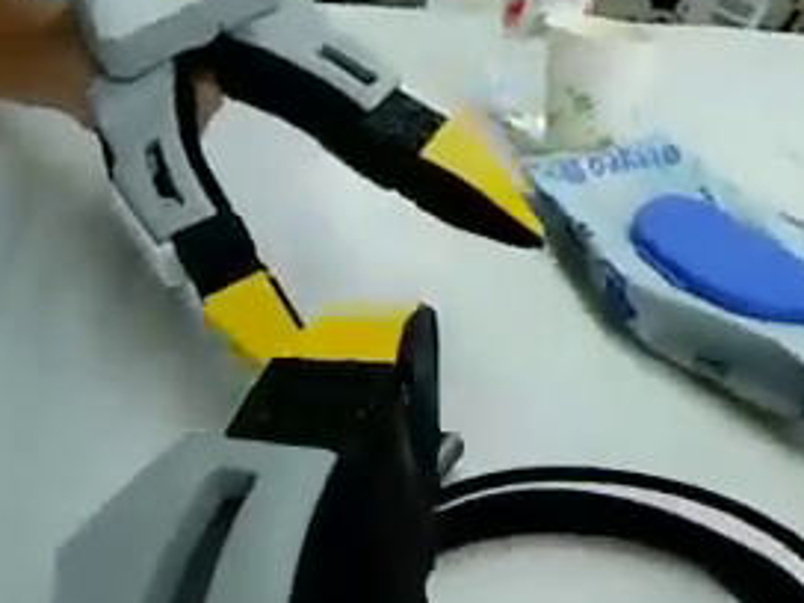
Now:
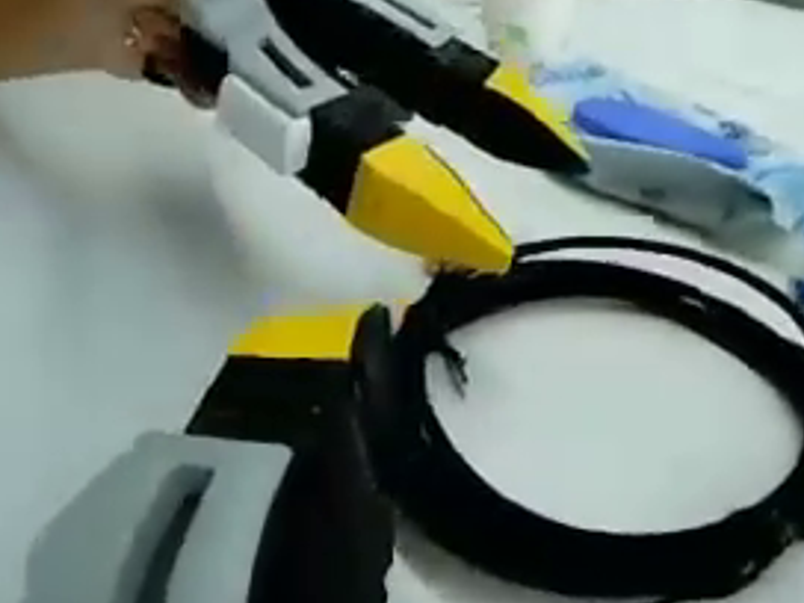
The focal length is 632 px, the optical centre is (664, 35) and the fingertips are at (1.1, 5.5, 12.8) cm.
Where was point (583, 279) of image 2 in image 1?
[591, 513]
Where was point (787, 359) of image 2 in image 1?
out of view
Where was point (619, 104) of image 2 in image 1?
[695, 209]
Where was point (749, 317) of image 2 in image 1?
[783, 572]
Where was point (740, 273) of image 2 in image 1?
[781, 533]
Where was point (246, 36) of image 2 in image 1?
[136, 141]
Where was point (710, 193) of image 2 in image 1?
[786, 381]
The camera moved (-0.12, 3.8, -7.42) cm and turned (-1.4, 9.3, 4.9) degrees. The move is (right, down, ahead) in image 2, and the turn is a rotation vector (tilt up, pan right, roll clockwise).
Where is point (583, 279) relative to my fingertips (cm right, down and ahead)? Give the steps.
In image 1: (591, 513)
Lens distortion: too large to triangulate
Estimated depth ≈ 19.6 cm
Right of the camera ≈ -2.7 cm
Down from the camera ≈ 8.1 cm
From the fingertips = (right, down, depth) − fingertips = (-2.7, 8.1, 19.6) − (1.1, 5.5, 12.8) = (-3.8, 2.6, 6.8) cm
Would closing now pinch that exact spot? no
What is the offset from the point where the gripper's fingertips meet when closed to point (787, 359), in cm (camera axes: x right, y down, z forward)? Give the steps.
In image 1: out of view, so can't triangulate
Estimated depth ≈ 16.8 cm
Right of the camera ≈ 3.7 cm
Down from the camera ≈ 9.7 cm
From the fingertips = (right, down, depth) − fingertips = (3.7, 9.7, 16.8) − (1.1, 5.5, 12.8) = (2.6, 4.2, 4.0) cm
Would closing now pinch that exact spot? no
